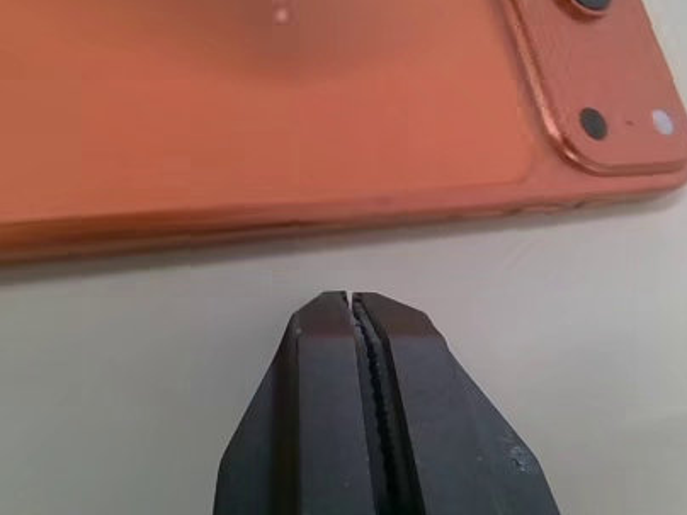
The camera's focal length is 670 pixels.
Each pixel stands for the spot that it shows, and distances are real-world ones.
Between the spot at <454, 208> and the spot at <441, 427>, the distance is 6.8 cm.
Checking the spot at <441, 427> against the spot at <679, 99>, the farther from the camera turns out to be the spot at <679, 99>.
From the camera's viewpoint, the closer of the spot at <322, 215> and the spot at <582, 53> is the spot at <322, 215>.
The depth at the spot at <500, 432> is 6.8 cm.
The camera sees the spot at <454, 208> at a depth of 12.8 cm.
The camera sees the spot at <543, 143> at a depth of 14.5 cm.
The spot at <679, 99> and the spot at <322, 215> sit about 10.7 cm from each other.
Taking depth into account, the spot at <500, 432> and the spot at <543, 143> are 9.1 cm apart.
